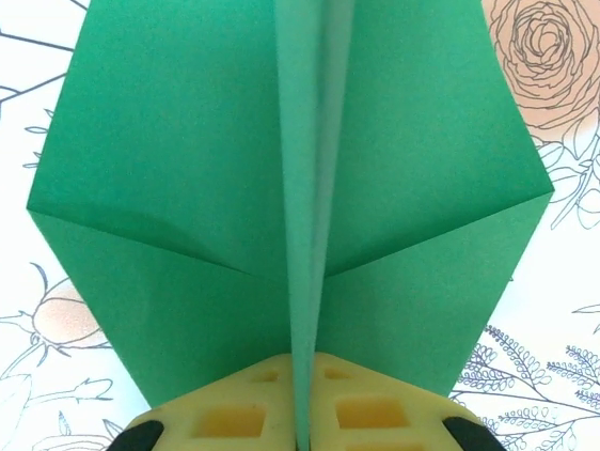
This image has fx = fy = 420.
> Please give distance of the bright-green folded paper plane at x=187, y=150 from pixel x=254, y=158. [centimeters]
1.3 centimeters
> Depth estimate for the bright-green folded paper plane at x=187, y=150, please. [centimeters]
8.0 centimeters
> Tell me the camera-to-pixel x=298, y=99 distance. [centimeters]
7.6 centimeters
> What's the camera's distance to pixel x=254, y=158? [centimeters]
8.3 centimeters
